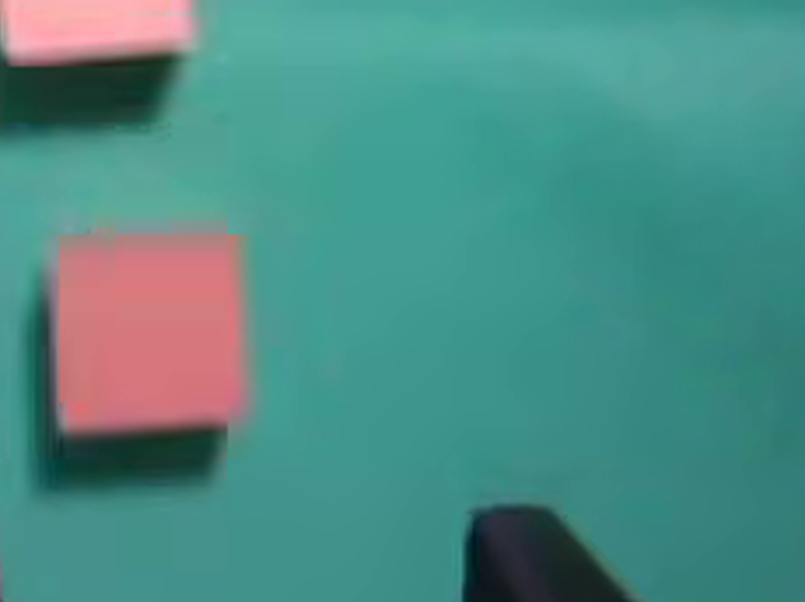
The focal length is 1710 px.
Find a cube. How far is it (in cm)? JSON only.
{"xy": [152, 355], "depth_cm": 27.1}
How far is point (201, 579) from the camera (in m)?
0.30
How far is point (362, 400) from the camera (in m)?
0.30
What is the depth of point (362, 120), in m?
0.30
